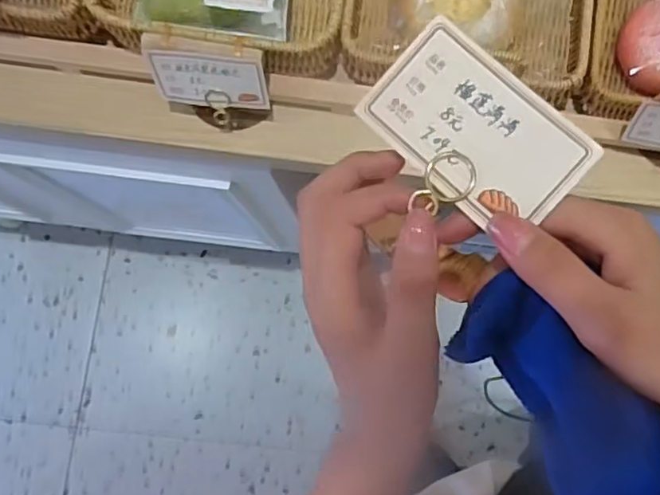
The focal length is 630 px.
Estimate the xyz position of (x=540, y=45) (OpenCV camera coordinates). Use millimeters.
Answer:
(183, -175, 534)

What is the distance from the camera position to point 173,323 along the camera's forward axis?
135.4 centimetres

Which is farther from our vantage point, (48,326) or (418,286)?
(48,326)

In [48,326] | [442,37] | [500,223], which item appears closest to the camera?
[500,223]

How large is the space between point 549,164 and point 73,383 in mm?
1295

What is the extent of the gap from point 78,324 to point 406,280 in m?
1.258

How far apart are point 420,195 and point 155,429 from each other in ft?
3.933

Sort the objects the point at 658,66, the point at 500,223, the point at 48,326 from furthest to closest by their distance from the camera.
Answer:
the point at 48,326 → the point at 658,66 → the point at 500,223

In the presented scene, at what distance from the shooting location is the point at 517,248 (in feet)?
0.767

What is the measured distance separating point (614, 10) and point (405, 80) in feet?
1.200

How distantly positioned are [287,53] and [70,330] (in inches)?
40.91

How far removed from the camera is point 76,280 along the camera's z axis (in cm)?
140.2

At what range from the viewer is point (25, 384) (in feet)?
4.449

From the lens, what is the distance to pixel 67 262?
1405 millimetres

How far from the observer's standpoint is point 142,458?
4.286 ft

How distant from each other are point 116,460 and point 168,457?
100 millimetres

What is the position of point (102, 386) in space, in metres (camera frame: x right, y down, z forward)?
(-0.450, 0.284, 1.348)

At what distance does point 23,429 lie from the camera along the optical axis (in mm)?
1341

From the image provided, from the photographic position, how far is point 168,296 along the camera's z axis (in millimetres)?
1369

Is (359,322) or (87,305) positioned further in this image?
(87,305)

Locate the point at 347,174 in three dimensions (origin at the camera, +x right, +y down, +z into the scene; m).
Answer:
(0.009, -0.031, 0.275)

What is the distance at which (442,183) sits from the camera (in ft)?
0.832

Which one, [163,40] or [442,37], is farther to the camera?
[163,40]
